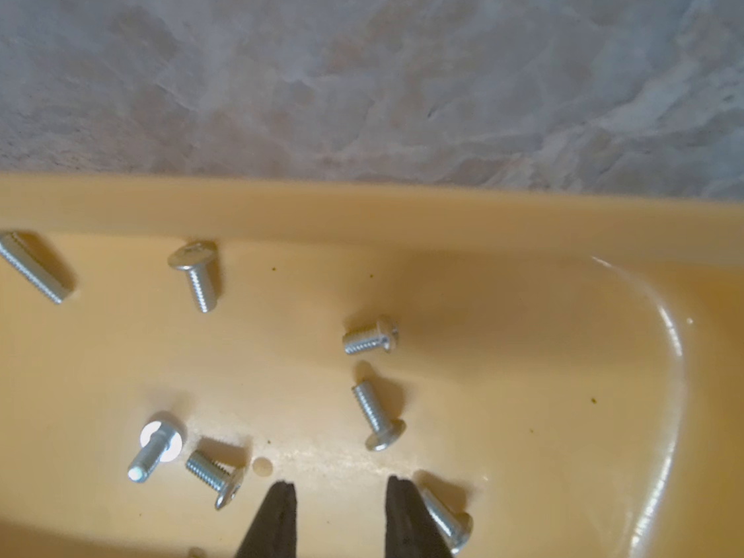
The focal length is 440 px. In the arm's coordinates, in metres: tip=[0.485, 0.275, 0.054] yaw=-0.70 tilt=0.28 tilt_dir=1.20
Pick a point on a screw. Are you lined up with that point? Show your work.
Screw: at (388, 431)
Where the gripper would land: (353, 419)
Gap right in the picture ≈ 0.009 m
Gap up in the picture ≈ -0.003 m
Picture right, in the arm's axes = (cos(yaw), sin(yaw)) = (cos(-0.70), sin(-0.70)) = (0.765, -0.644)
Picture up, in the arm's axes = (-sin(yaw), cos(yaw)) = (0.644, 0.765)
Move = gap right × picture right + gap up × picture up = 0.009 × (0.765, -0.644) + (-0.003) × (0.644, 0.765) = (0.005, -0.008) m
Target = tip + move = (0.485, 0.275) + (0.005, -0.008) = (0.490, 0.267) m
Distance to move = √(0.005² + (-0.008)²) = 0.009 m
Lined up (within 0.02 m)? 0.009 < 0.02, so yes
